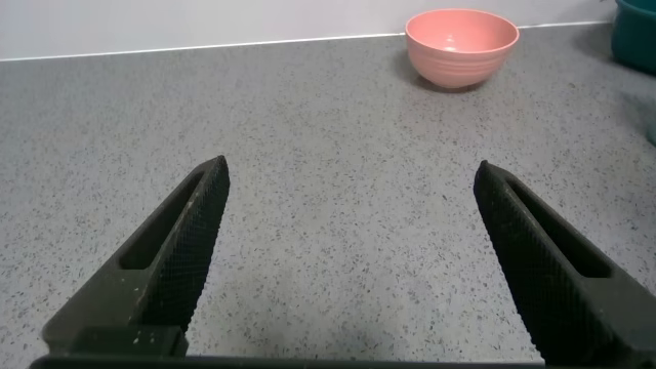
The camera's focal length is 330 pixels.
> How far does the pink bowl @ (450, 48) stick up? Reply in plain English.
Its top is 7.4 cm up.
